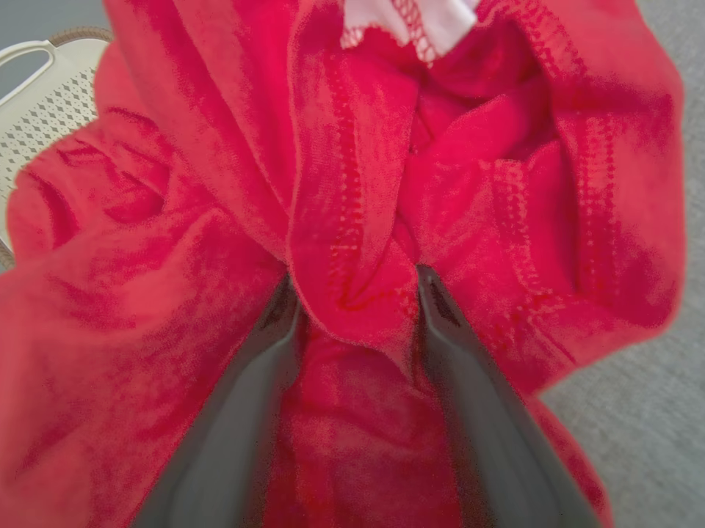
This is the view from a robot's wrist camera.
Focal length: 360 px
* **the spot at [692, 142] distance from viewpoint:** 3.2 inches
* **the spot at [675, 501] observed depth:** 2.5 inches
* **further back: the spot at [687, 427] or the spot at [682, 40]:** The spot at [682, 40]
* **depth reading for the spot at [698, 222]:** 3.0 inches
* **3D distance between the spot at [687, 427] and the spot at [682, 488]:** 0.5 inches
* **depth at the spot at [695, 132]:** 3.2 inches
